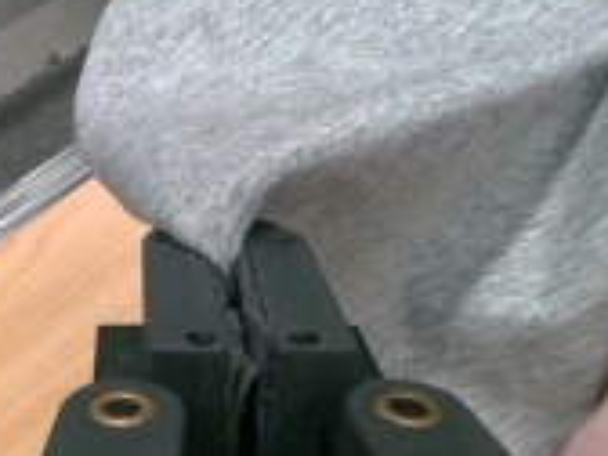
Compute the depth of the fabric seen at (421, 77) in camera coordinates. 14.7 cm
Is the spot at pixel (41, 153) or the spot at pixel (150, 124) the nearer one? the spot at pixel (150, 124)
I want to know how far the spot at pixel (124, 124) is from the camera. 14.2 cm
Does the spot at pixel (515, 370) fall at a range of less than 8 cm from the camera? Write 1 for yes and 0 for no. 0
Let me know the depth of the spot at pixel (66, 247). 40.9 cm
Find the distance between the fabric seen at (421, 77) and the spot at pixel (233, 385). 7.9 cm
Give me the range from the camera to the spot at pixel (233, 385). 8.8 cm
How far is the spot at pixel (48, 27) from me, looking through this camera? 155.1 cm
